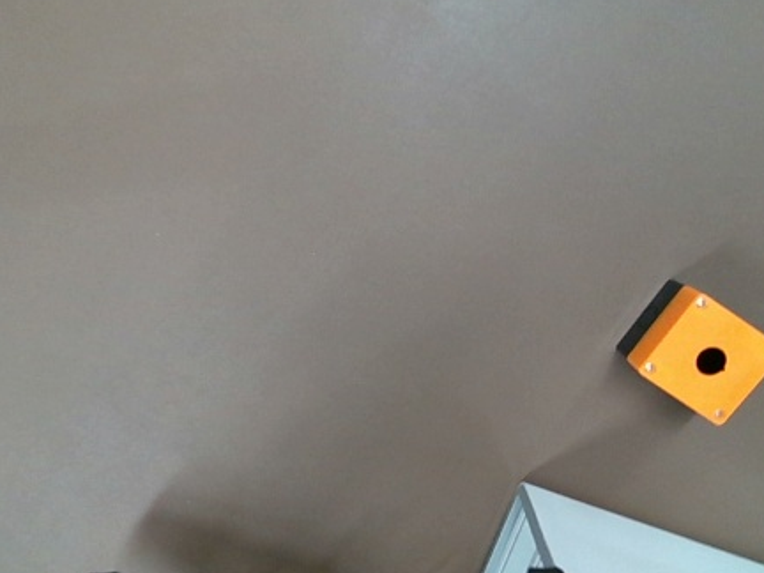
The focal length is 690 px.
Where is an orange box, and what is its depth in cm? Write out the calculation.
Position in the image: (690, 347)
Edges: (643, 314), (752, 388)
Size in pixels = sqrt((752 - 643)**2 + (388 - 314)**2) = 132 px
Physical size ~ 9.7 cm
Depth = focal length * physical size / size in pixels = 690 * 9.7 / 132 = 50.7 cm
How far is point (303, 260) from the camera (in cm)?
55.8
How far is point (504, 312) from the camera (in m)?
0.557
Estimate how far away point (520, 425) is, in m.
0.581
